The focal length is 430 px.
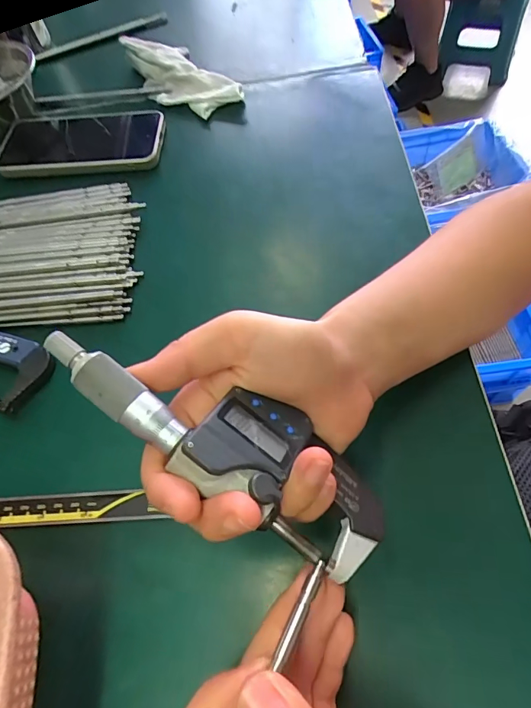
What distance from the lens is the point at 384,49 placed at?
4.933 ft

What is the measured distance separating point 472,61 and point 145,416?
200.8cm

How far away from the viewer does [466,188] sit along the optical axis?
1039 millimetres

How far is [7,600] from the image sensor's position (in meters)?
0.16

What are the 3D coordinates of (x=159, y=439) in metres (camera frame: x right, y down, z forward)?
(-0.042, 0.034, 0.170)

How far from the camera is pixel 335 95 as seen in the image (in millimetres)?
403

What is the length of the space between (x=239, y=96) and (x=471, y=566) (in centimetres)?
41.3

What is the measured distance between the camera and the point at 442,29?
1.58 metres

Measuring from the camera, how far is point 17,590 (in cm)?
16.4

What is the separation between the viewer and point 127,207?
350 millimetres

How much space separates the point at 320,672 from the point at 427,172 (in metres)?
1.10

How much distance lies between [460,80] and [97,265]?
1.88 meters

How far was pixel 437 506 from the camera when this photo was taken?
10.18 inches

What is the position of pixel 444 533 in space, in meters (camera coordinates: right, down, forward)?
(0.105, 0.105, 0.251)

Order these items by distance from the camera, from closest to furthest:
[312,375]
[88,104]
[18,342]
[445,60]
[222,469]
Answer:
[222,469] → [312,375] → [18,342] → [88,104] → [445,60]

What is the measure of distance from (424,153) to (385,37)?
2.307ft

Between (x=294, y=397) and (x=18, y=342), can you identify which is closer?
(x=294, y=397)

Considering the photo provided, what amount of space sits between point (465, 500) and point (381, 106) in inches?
12.95

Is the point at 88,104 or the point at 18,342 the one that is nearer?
the point at 18,342

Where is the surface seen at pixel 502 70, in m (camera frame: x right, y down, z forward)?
(0.949, -1.136, 1.715)

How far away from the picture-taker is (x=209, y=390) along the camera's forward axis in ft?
0.65

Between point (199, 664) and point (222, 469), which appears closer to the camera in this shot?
point (222, 469)

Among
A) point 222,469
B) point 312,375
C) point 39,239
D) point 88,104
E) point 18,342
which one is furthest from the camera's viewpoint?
point 88,104
